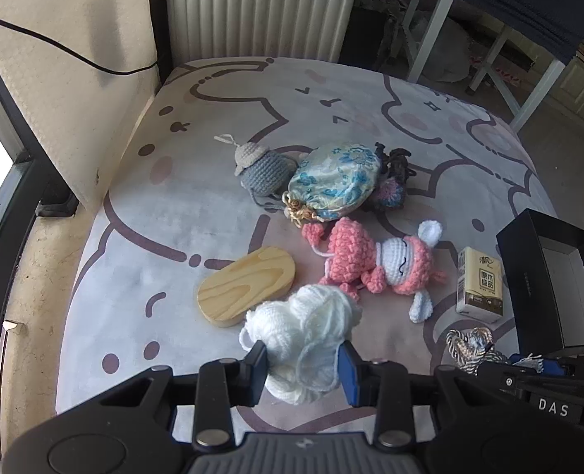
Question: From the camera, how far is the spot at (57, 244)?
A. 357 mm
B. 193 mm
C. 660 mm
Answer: A. 357 mm

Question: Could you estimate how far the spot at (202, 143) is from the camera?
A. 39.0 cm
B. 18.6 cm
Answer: A. 39.0 cm

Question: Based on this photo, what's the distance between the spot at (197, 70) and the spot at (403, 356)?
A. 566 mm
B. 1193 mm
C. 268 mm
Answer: A. 566 mm

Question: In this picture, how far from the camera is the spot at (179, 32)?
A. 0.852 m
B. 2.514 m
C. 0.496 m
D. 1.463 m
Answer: C. 0.496 m

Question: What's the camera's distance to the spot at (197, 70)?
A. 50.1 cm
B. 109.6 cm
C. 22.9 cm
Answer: A. 50.1 cm

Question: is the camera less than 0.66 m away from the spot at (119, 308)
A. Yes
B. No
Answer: A. Yes

